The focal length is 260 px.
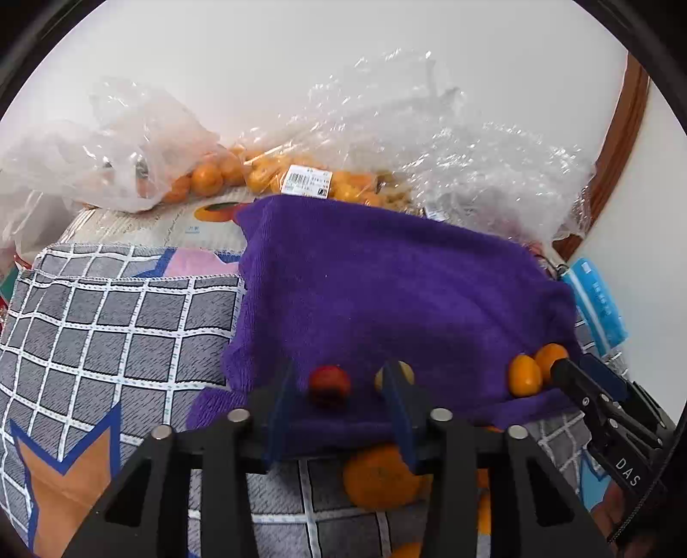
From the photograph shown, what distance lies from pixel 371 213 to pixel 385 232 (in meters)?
0.02

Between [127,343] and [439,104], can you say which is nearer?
[127,343]

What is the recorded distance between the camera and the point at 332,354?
0.17 m

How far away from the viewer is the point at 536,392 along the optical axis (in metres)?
0.16

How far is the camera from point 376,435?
115 millimetres

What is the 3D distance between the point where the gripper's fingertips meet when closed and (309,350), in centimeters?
4.3

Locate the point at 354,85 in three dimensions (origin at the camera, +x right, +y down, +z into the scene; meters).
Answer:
(0.017, -0.235, 0.220)

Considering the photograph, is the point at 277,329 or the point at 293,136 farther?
the point at 293,136

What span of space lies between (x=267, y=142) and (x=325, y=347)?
0.827 feet

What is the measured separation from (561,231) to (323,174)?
0.48m

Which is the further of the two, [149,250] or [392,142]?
[392,142]

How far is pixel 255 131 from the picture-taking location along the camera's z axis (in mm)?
269

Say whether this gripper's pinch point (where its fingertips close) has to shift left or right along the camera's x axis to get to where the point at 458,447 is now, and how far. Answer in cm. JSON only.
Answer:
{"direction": "right", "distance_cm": 3.4}

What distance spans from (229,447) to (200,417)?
4.4 cm

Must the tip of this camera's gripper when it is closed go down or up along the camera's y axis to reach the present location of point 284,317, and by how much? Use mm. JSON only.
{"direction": "up", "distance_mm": 22}

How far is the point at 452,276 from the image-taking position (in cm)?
25.7

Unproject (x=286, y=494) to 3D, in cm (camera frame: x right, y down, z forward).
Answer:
(-2.8, 10.4, 11.1)

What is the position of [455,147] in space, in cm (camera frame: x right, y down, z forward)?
(14.3, -18.6, 26.3)

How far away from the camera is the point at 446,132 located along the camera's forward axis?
26.5 centimetres

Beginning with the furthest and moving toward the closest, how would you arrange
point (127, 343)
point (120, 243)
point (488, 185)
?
point (488, 185) → point (120, 243) → point (127, 343)

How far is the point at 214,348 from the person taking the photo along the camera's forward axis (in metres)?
0.15

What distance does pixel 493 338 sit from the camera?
217 mm

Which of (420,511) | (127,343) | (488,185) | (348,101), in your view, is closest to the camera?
(420,511)

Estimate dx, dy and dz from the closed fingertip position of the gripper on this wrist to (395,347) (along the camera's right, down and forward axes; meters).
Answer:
(0.041, 0.001, 0.057)

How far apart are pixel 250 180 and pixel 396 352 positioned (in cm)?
24.9

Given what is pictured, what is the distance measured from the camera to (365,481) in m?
0.10

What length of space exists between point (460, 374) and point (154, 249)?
28.4cm
